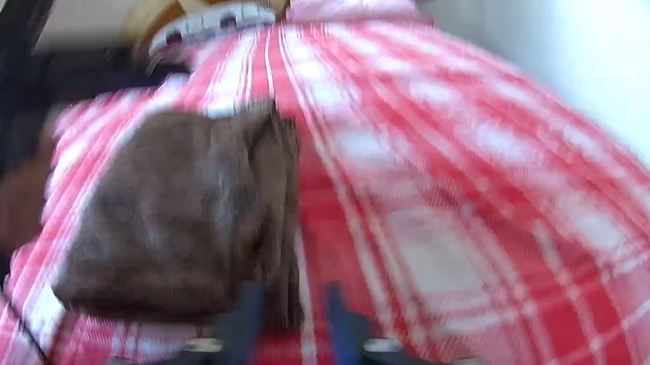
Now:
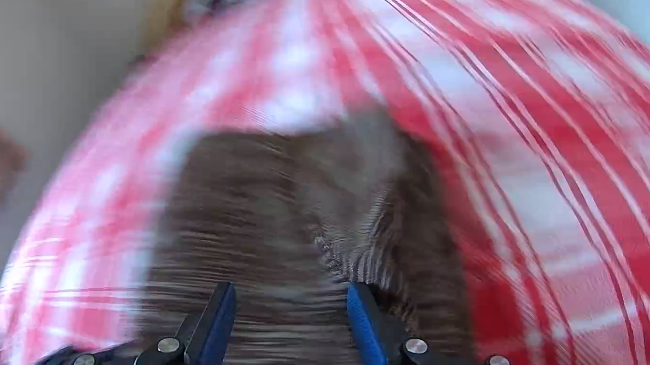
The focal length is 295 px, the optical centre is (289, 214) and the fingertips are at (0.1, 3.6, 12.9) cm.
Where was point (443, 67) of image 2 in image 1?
[327, 93]
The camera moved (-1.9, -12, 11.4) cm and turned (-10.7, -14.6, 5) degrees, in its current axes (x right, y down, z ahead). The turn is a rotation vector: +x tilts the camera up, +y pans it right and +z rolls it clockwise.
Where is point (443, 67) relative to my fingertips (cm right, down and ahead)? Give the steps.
Match in image 1: (327, 93)
Lens distortion: too large to triangulate
Depth by eye ≈ 24.1 cm
Right of the camera ≈ 15.6 cm
Down from the camera ≈ -14.9 cm
From the fingertips = (right, down, depth) - fingertips = (15.6, -14.9, 24.1) - (0.1, 3.6, 12.9) = (15.5, -18.5, 11.2) cm
Would closing now pinch that exact spot? no
